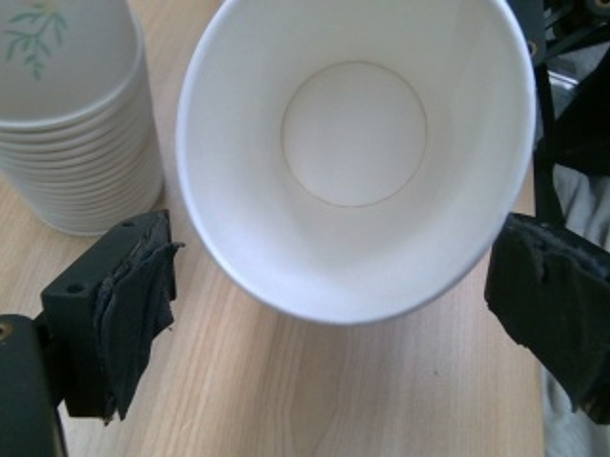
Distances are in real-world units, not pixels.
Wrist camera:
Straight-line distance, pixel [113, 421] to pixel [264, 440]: 0.069m.
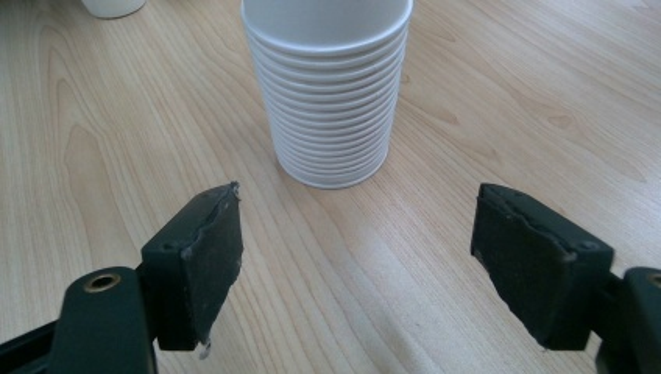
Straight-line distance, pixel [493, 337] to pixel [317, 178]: 0.120m.
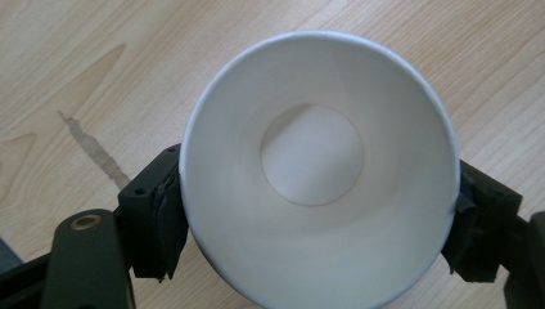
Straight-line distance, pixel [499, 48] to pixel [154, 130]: 0.193m.
